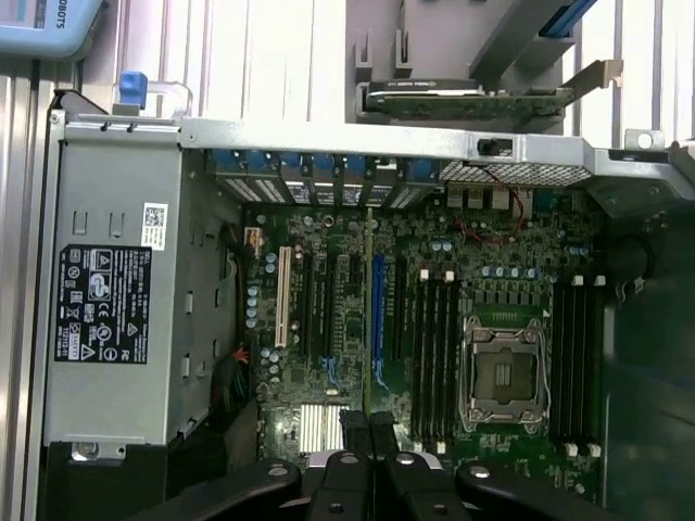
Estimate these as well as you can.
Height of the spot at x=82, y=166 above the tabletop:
16.1 cm
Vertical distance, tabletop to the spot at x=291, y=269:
1.7 cm
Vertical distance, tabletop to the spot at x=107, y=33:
0.0 cm
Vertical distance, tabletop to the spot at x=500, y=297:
1.7 cm
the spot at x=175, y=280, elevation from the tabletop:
15.5 cm
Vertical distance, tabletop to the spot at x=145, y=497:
15.6 cm
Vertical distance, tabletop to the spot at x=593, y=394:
1.5 cm
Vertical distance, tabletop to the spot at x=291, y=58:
0.0 cm
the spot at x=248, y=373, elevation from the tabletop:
3.3 cm
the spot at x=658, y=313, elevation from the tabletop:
7.9 cm
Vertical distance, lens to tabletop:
39.3 cm
